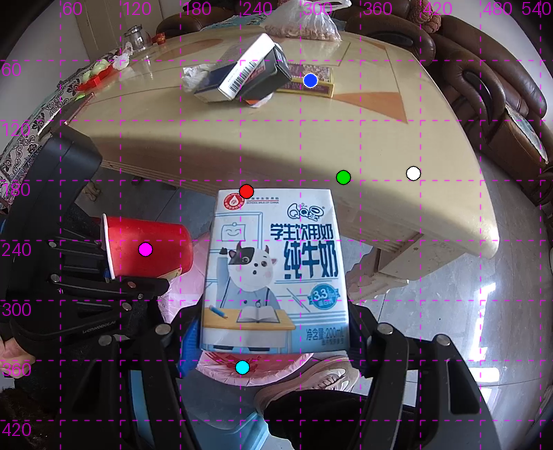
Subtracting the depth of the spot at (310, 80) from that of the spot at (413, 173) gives -3.6 centimeters.
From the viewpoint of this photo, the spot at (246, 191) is 11.2 centimeters away.
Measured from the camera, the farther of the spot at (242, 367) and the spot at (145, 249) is the spot at (242, 367).
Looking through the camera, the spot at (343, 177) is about 14.8 centimeters away.
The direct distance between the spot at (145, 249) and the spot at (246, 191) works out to 11.2 centimeters.
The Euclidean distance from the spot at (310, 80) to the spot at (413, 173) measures 14.3 centimeters.
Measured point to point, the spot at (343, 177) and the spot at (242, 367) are 31.7 centimeters apart.
